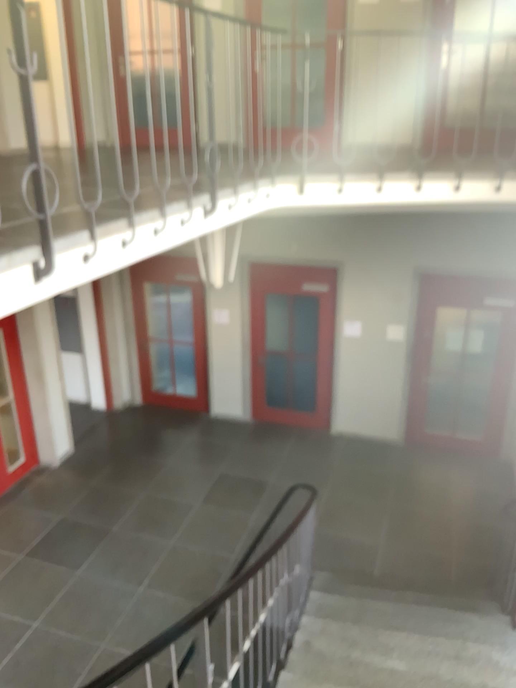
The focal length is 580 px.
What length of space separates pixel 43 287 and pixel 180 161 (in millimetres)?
1214

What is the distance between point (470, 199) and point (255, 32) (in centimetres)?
198

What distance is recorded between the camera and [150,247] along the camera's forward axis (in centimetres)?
285

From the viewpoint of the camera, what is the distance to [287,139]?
3.99m

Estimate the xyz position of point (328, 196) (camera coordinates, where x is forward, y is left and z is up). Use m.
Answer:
(4.23, -0.50, 1.05)

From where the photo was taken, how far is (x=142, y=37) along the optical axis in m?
2.46

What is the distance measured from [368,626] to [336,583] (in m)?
0.83

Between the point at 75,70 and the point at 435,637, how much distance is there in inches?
161

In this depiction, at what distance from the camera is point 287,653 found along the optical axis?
11.8ft

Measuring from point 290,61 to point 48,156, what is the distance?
91.9 inches

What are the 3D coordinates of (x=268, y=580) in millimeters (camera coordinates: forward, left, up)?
(3006, -50, -1227)

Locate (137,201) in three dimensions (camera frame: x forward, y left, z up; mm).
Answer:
(2900, 605, 697)

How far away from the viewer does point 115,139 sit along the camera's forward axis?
2377mm

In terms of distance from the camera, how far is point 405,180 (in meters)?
4.29

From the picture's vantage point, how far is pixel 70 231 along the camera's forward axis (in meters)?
2.36

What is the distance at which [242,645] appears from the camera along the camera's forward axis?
245 cm

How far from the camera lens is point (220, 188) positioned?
3.69 m
